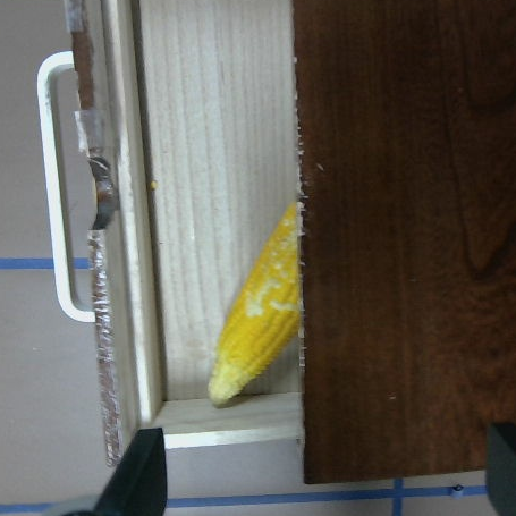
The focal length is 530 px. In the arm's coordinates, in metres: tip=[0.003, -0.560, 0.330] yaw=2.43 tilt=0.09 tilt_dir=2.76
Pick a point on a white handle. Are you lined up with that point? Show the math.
White handle: pixel (57, 64)
Spot straight below the gripper: (278, 317)
Offset right in the picture ≈ -0.130 m
Offset up in the picture ≈ 0.156 m
Picture right, in the arm's axes = (cos(yaw), sin(yaw)) = (cos(2.43), sin(2.43)) = (-0.757, 0.653)
Picture up, in the arm's axes = (-sin(yaw), cos(yaw)) = (-0.653, -0.757)
Move = offset right · picture right + offset up · picture up = -0.130 · (-0.757, 0.653) + 0.156 · (-0.653, -0.757) = (-0.003, -0.203) m
New position = tip + move = (0.003, -0.560) + (-0.003, -0.203) = (0.000, -0.763) m
Distance to move = √((-0.003)² + (-0.203)²) = 0.203 m
Lined up (within 0.02 m)? 0.203 ≥ 0.02, so no
